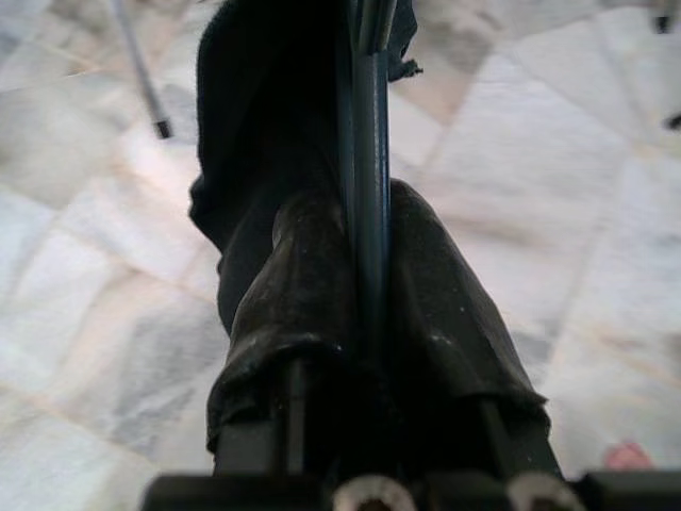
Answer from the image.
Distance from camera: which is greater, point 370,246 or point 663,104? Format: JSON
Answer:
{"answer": "point 663,104"}
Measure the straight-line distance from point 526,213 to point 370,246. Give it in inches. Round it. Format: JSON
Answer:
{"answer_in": 32}
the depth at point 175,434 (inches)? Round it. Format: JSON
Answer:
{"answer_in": 26}
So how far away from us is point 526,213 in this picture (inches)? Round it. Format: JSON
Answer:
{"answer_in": 32}
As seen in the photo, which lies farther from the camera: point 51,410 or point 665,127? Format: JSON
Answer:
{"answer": "point 665,127"}
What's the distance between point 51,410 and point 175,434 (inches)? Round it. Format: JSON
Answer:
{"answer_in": 8}
